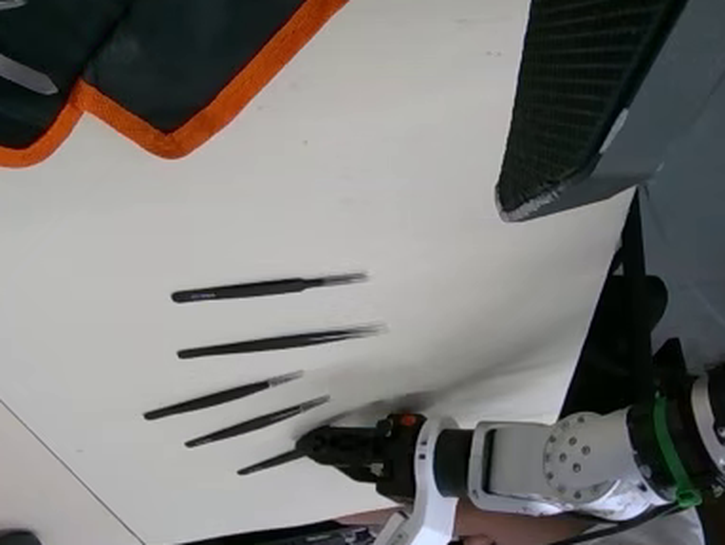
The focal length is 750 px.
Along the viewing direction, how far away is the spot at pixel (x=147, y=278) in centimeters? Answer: 39 centimetres
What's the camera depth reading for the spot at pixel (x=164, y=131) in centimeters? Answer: 30 centimetres
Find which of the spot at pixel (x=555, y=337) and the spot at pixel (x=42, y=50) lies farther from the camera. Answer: the spot at pixel (x=555, y=337)
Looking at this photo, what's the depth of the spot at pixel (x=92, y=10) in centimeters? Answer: 26 centimetres
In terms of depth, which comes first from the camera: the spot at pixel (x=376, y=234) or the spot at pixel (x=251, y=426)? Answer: the spot at pixel (x=376, y=234)
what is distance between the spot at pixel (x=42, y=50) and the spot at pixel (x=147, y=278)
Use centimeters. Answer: 15 centimetres
